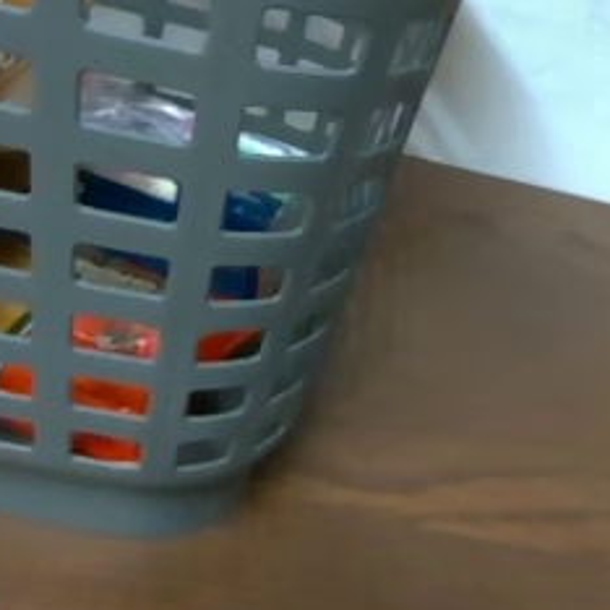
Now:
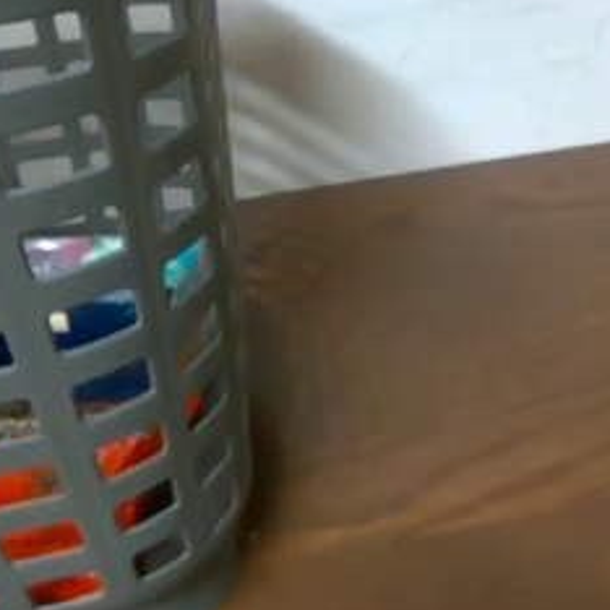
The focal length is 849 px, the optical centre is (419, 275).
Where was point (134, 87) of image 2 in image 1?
[407, 11]
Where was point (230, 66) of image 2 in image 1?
hidden
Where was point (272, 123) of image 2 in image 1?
hidden
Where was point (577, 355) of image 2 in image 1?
out of view
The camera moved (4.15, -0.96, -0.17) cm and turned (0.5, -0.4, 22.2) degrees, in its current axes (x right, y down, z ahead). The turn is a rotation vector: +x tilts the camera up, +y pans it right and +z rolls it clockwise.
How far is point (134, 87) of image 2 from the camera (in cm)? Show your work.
In image 1: (407, 11)
Lens distortion: small
With the camera's turn undone = (407, 11) rotated by (-0.5, 0.4, -22.2) degrees = (316, 42)
Parallax in x = 316 − 134 = 182 px
Pixels from centre = 316 − 419 = -103 px
Depth = (focal length × move right − pixels from centre × move ahead) ÷ parallax = (849 × 4.15 − (-103) × (-0.17)) ÷ 182 = (3523.35 − 17.51) ÷ 182 = 3505.84 ÷ 182 = 19.3 cm
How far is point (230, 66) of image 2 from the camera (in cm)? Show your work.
In image 1: hidden, so can't triangulate
Estimated depth ≈ 58.4 cm
